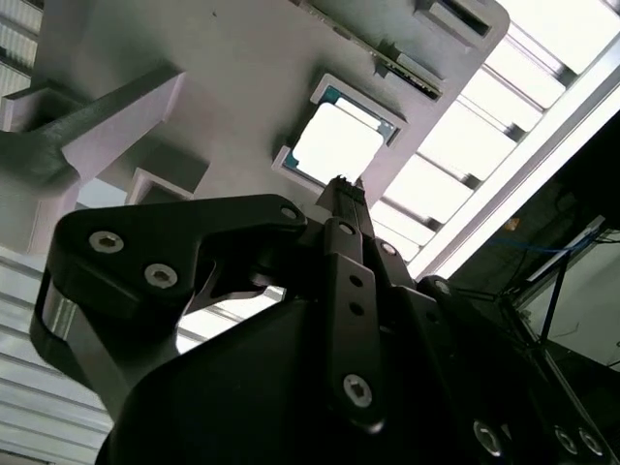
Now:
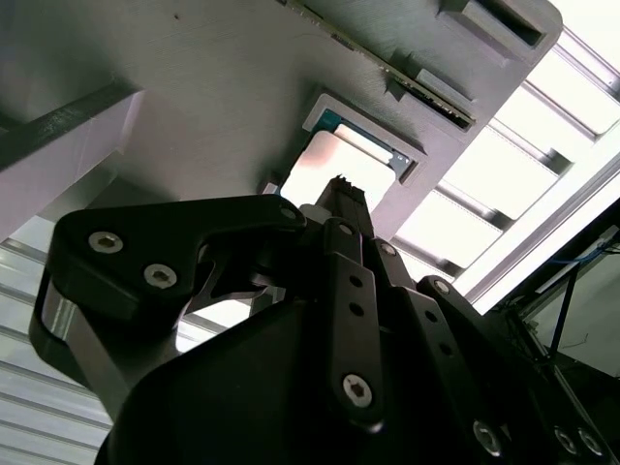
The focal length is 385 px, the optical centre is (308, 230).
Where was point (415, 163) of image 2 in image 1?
[398, 129]
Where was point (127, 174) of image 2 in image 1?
[168, 141]
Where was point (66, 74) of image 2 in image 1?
[126, 59]
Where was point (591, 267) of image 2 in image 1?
[581, 257]
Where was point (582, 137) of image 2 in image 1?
[533, 110]
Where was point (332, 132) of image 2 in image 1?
[333, 104]
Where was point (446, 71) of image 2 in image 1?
[421, 56]
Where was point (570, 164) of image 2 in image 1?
[525, 133]
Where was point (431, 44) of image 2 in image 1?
[409, 35]
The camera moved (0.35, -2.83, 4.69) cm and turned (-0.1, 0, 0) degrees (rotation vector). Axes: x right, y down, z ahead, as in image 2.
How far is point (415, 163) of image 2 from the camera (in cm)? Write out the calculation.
In image 1: (398, 129)
Lens distortion: small
With the camera's turn undone = (398, 129) rotated by (0.1, 0, 0) degrees = (398, 128)
Disparity in y = 128 - 163 = -35 px
Pixels from centre = 128 - 230 = -102 px
Depth = (focal length * move down - pixels from centre * move ahead) / disparity = (385 * (-2.83) - (-102) * 4.69) / (-35) = (-1089.55 - (-478.38)) / (-35) = -611.17 / (-35) = 17.5 cm
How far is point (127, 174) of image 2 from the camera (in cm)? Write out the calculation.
In image 1: (168, 141)
Lens distortion: small
With the camera's turn undone = (168, 141) rotated by (0.1, 0, 0) degrees = (168, 140)
Disparity in x = 168 - 127 = 41 px
Pixels from centre = 168 - 308 = -140 px
Depth = (focal length * move right - pixels from centre * move ahead) / disparity = (385 * 0.35 - (-140) * 4.69) / 41 = (134.75 - (-656.6)) / 41 = 791.35 / 41 = 19.3 cm
